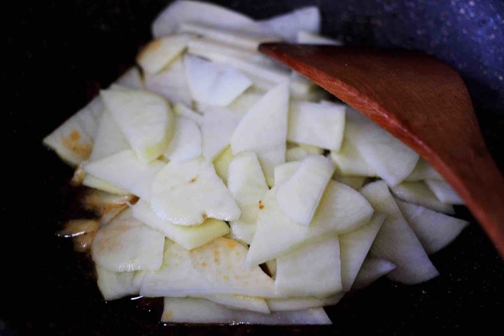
Query: For this image, determine the depth of the sliced potato at (234, 315). Give it in centimeters. Tell me briefly.
Result: 28.2 centimeters or so.
Query: Tell me the actual length of the sliced potato at (234, 315). Give it in centimeters. Tell me briefly.
Result: I'd say 6.3 centimeters.
